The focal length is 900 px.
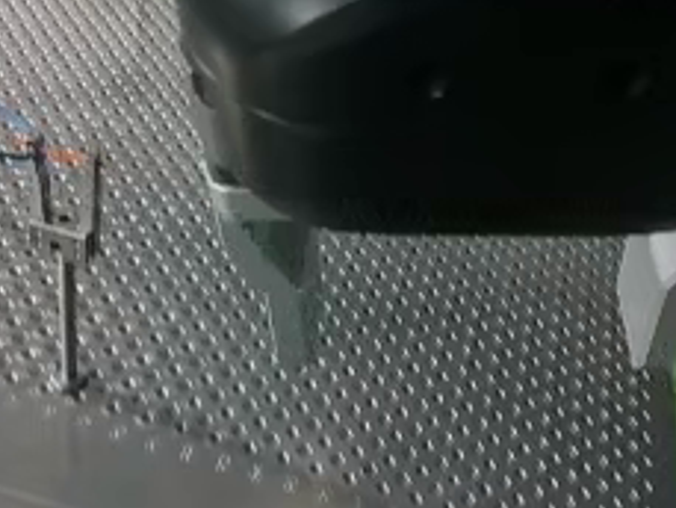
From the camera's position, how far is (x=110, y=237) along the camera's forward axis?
630 millimetres

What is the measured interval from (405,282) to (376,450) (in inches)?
6.20

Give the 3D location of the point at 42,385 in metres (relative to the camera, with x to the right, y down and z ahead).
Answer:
(-0.168, 0.075, 0.524)

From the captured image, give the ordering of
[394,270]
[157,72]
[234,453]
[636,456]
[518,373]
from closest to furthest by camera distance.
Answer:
[234,453] → [636,456] → [518,373] → [394,270] → [157,72]

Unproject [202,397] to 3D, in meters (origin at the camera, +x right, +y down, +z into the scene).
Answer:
(-0.081, 0.085, 0.539)

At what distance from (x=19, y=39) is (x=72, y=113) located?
4.48 inches

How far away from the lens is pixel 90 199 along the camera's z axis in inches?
17.43

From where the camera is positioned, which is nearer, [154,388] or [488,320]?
[154,388]

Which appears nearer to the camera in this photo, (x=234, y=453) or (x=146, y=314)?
(x=234, y=453)

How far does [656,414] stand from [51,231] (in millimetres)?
405

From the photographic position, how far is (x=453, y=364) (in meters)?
0.597

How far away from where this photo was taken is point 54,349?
0.546 meters

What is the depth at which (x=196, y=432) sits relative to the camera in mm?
518

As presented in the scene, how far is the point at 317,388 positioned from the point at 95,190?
0.628 ft

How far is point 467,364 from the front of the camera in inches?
23.61

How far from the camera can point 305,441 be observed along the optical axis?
52.7 centimetres

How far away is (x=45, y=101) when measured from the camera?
0.736 meters

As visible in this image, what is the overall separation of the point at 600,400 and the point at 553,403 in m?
0.037

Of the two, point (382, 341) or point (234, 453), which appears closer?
point (234, 453)

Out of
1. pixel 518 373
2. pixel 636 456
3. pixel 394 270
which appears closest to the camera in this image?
pixel 636 456

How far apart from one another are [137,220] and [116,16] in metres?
0.294

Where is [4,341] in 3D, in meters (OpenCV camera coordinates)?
(-0.196, 0.052, 0.544)

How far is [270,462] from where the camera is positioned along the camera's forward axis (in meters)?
0.512
